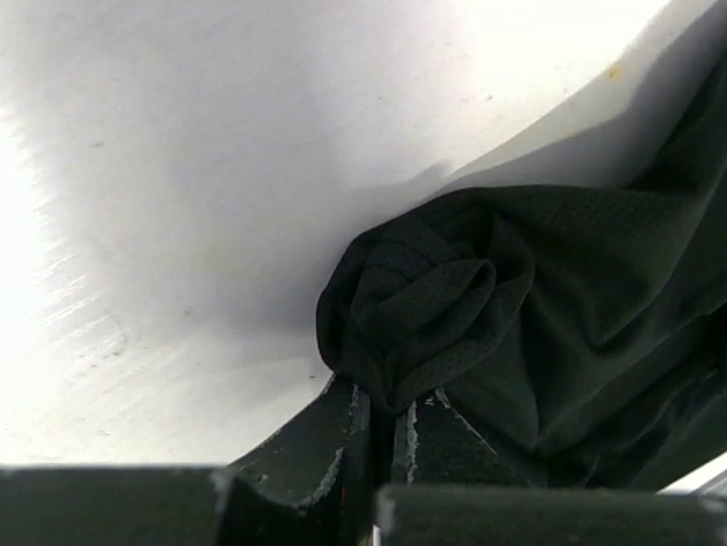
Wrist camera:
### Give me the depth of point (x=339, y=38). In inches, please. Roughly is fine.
The depth is 4 in.

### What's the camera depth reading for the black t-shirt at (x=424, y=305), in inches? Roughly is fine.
5 in or so.

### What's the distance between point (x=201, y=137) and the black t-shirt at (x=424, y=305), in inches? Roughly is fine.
It comes to 2 in.

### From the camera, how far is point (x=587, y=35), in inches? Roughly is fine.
The camera is 5 in from point (x=587, y=35).

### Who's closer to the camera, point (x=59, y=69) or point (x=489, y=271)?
It looks like point (x=59, y=69) is nearer.

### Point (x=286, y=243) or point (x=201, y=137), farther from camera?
The more distant is point (x=286, y=243).

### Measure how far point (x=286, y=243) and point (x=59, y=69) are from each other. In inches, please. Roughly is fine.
Best guess: 2 in.

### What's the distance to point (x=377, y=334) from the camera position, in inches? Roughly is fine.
Its depth is about 5 in.

